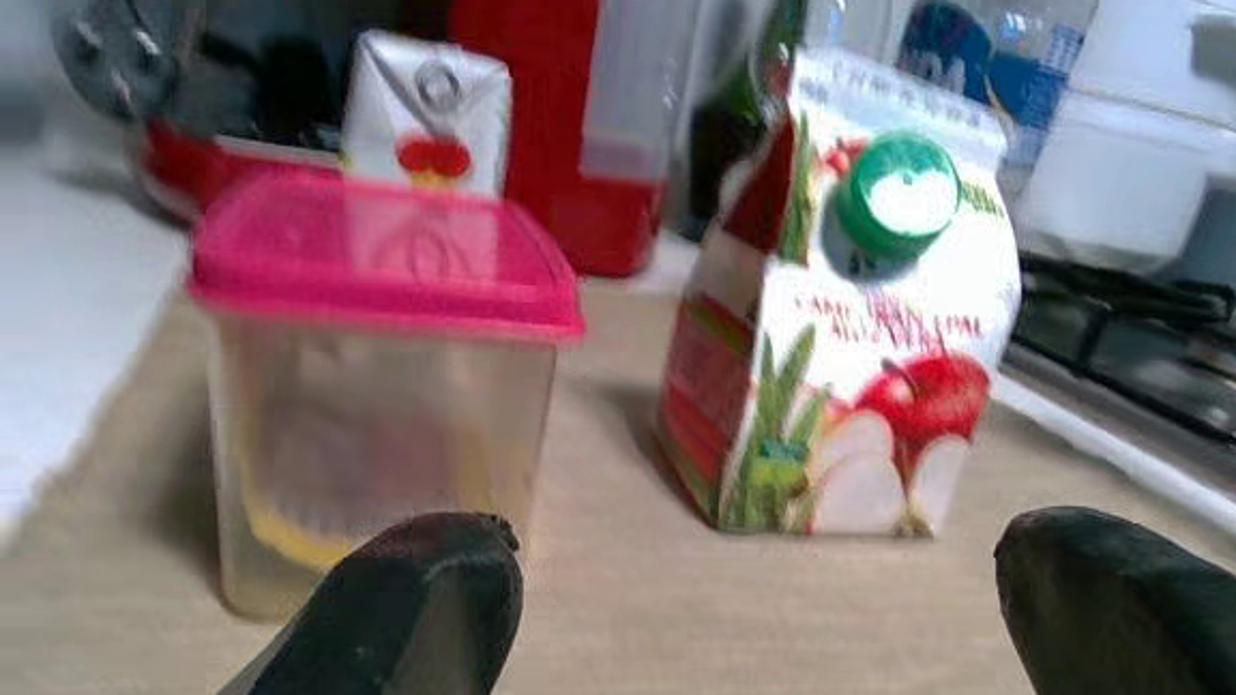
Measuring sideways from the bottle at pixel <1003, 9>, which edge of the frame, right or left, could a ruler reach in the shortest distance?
right

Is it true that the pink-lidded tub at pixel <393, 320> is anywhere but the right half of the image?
yes

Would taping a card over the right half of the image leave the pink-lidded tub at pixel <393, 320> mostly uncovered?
yes

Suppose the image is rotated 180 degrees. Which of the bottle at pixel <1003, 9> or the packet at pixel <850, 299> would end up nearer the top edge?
the packet

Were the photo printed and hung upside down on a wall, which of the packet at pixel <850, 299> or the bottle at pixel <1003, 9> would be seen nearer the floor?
the bottle

